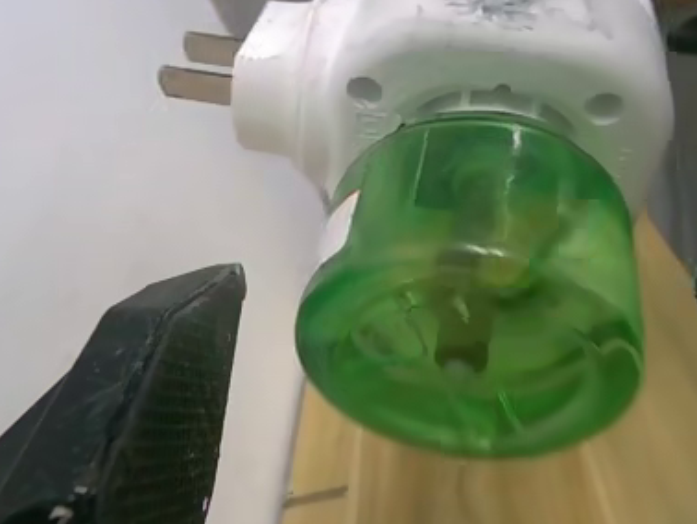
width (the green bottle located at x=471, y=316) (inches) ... 1.6
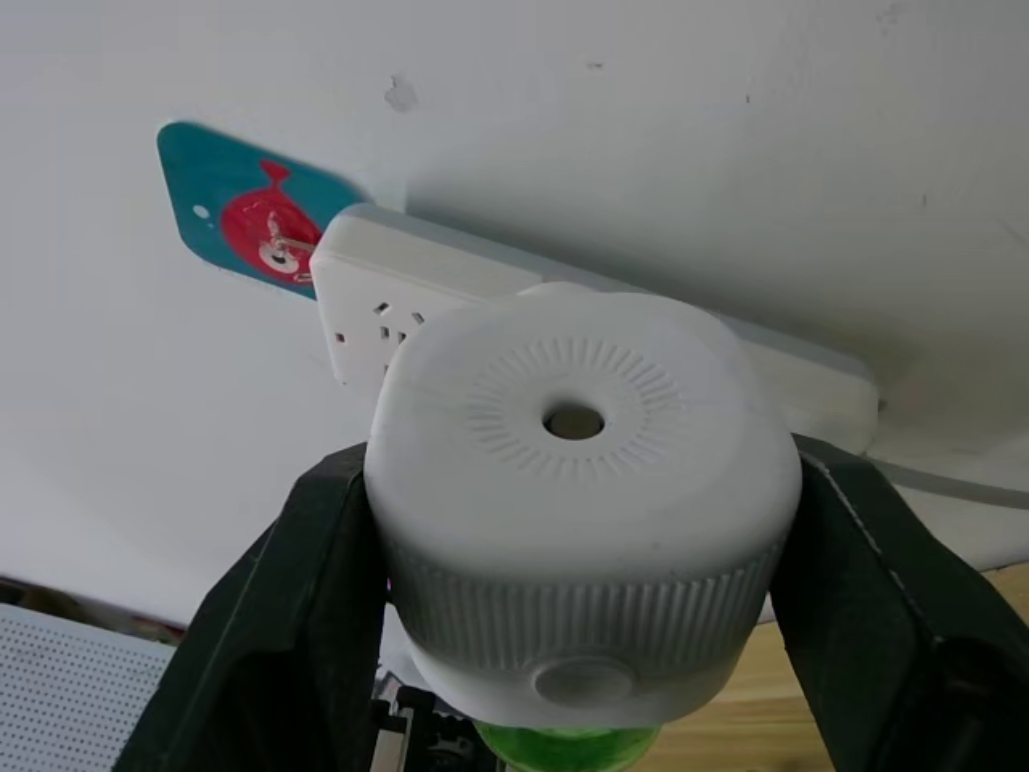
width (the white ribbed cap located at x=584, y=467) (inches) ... 2.0
